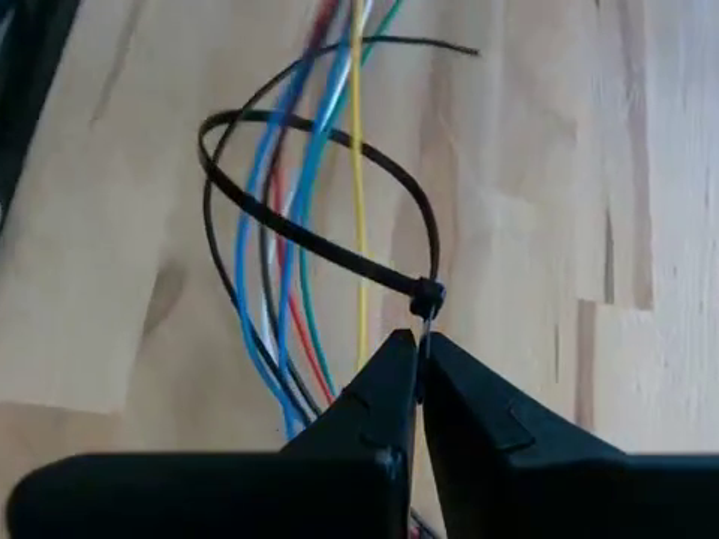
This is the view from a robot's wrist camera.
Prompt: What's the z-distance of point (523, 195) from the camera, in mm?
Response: ~225 mm

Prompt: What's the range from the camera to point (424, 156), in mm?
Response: ~218 mm

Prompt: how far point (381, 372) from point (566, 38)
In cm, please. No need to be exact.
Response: ~25 cm

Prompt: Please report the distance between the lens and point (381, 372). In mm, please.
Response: ~81 mm

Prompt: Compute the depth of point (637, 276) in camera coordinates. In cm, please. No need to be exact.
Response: ~23 cm

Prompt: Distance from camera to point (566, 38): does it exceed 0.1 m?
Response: yes

